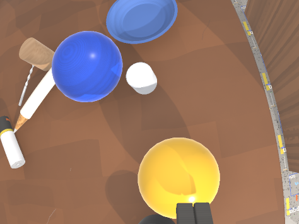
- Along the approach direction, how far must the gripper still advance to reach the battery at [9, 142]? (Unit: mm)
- 91mm.
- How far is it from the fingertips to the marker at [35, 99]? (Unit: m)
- 0.204m.
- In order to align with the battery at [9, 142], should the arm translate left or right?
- Left.
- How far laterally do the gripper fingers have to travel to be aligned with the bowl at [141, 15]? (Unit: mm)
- Left 41mm.
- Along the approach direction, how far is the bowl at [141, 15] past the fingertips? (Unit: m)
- 0.163m.
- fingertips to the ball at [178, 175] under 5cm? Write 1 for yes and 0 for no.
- 1
